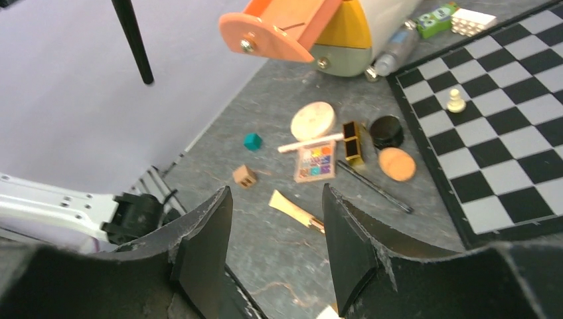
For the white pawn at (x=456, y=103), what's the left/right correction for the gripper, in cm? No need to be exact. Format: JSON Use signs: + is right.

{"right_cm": 24}

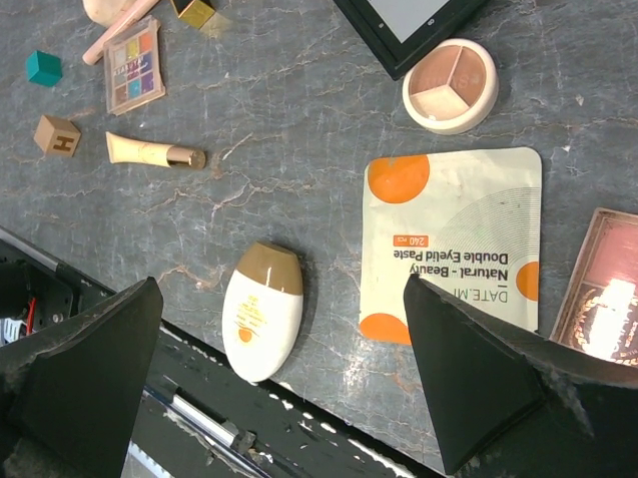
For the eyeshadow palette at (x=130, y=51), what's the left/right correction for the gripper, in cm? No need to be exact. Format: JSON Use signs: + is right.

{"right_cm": -14}

